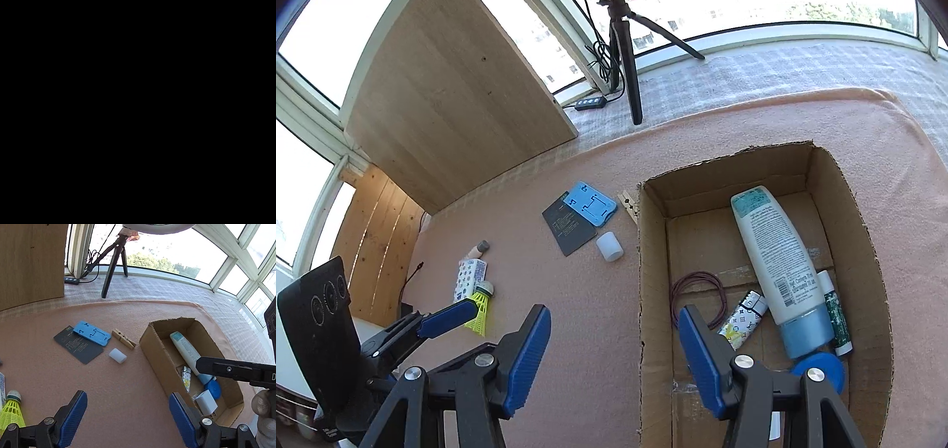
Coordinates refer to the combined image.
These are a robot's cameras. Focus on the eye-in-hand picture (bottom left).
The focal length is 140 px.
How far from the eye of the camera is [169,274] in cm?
66.2

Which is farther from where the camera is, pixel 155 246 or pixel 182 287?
pixel 182 287

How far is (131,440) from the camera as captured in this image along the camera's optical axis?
0.177 m

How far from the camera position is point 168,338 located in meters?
0.351

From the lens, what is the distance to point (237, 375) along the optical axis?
10.6 cm

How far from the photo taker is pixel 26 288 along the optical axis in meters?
0.256

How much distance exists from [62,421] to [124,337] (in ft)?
0.783

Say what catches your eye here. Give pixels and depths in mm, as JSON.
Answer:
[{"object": "pink blanket", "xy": [127, 438], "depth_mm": 178}, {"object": "white charger", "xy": [207, 402], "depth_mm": 235}]

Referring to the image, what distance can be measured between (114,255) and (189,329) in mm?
294

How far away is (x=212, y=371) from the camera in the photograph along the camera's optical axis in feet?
0.424

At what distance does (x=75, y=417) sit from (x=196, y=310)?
56.1 cm

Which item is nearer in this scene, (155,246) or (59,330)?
(59,330)

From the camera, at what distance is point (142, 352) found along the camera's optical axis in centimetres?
29.9

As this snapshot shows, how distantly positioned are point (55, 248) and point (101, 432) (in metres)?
0.393

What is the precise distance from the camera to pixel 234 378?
10.9 centimetres

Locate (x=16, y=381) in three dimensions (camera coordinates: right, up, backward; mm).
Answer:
(-213, -71, -164)

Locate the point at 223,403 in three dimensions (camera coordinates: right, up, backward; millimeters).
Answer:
(227, -163, -280)
